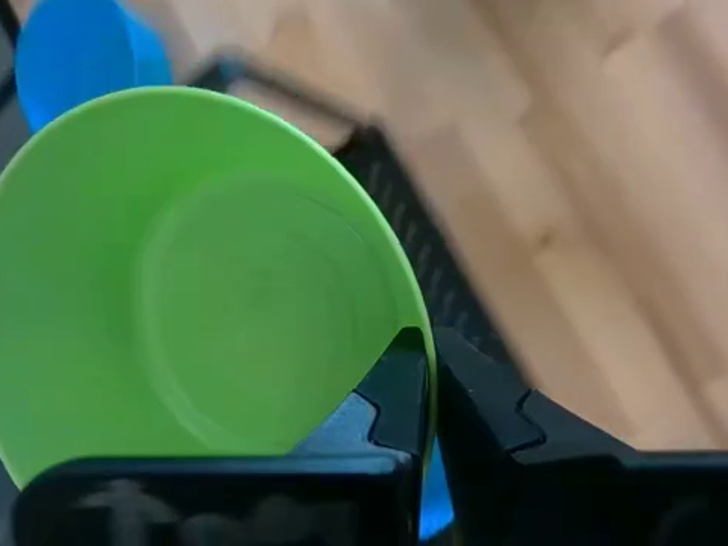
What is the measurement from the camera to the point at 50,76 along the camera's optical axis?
1.288 ft

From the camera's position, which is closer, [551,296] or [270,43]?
[551,296]

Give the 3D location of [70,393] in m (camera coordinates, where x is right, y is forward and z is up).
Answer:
(-0.083, 0.144, -0.034)

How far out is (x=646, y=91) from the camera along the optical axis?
0.26m

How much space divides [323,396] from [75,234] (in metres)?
0.08

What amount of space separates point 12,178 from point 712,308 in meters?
0.30

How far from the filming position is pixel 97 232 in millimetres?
143

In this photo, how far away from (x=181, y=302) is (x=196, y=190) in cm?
3.6

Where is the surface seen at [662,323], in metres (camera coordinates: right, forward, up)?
(0.166, 0.264, -0.028)

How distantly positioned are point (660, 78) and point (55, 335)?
0.968ft

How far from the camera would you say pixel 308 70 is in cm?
33.6

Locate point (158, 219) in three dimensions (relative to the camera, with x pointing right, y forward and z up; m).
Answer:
(-0.061, 0.149, 0.016)

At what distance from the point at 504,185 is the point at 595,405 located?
141mm

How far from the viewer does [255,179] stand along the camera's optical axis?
0.464ft

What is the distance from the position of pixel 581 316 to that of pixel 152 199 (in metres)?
0.24

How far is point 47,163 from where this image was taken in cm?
12.2

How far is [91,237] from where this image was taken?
0.14m

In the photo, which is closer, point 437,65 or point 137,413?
point 137,413

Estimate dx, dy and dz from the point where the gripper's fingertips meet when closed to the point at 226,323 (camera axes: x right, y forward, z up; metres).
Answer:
(-0.058, 0.045, 0.003)

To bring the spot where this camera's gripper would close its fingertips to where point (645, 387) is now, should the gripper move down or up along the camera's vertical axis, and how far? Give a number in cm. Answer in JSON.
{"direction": "down", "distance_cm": 4.7}

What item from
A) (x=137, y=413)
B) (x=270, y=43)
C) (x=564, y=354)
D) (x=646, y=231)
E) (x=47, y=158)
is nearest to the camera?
(x=47, y=158)

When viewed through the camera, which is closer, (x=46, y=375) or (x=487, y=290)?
(x=46, y=375)

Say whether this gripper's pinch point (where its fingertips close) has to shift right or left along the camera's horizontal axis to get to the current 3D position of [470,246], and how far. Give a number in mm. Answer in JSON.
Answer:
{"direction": "right", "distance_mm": 50}

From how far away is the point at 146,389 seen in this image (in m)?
0.16

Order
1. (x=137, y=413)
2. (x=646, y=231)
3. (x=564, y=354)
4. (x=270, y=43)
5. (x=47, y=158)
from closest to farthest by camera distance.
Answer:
(x=47, y=158) → (x=137, y=413) → (x=646, y=231) → (x=564, y=354) → (x=270, y=43)

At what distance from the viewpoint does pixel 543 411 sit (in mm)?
67

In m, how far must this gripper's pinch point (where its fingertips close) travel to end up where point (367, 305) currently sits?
0.04
